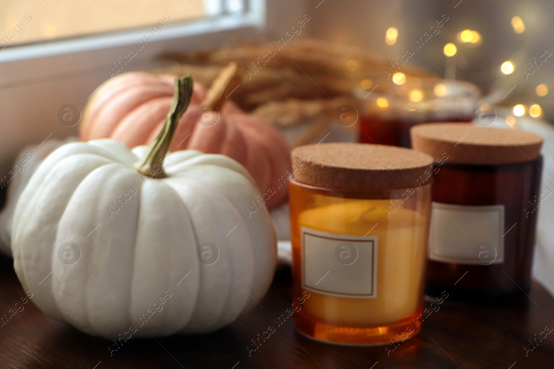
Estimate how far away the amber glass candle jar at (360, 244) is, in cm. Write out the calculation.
Endpoints: (360, 143), (360, 345)
True size ~ 10.4 cm
Size in the image = 345 - 143 = 202 px
Focal length ~ 1480 px
Depth = focal length * true size / size in the image = 1480 * 10.4 / 202 = 76.2 cm
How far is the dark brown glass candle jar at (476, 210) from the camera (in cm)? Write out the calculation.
Endpoints: (476, 125), (476, 297)
True size ~ 9.5 cm
Size in the image = 297 - 125 = 172 px
Depth = focal length * true size / size in the image = 1480 * 9.5 / 172 = 81.7 cm
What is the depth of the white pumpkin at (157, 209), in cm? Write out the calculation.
Endpoints: (32, 302), (250, 175)
True size ~ 12.9 cm
Size in the image = sqrt((250 - 32)**2 + (302 - 175)**2) = 252 px
Depth = focal length * true size / size in the image = 1480 * 12.9 / 252 = 75.8 cm
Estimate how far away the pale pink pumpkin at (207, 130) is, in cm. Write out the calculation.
Endpoints: (91, 94), (291, 169)
True size ~ 13.7 cm
Size in the image = sqrt((291 - 91)**2 + (169 - 94)**2) = 214 px
Depth = focal length * true size / size in the image = 1480 * 13.7 / 214 = 94.7 cm
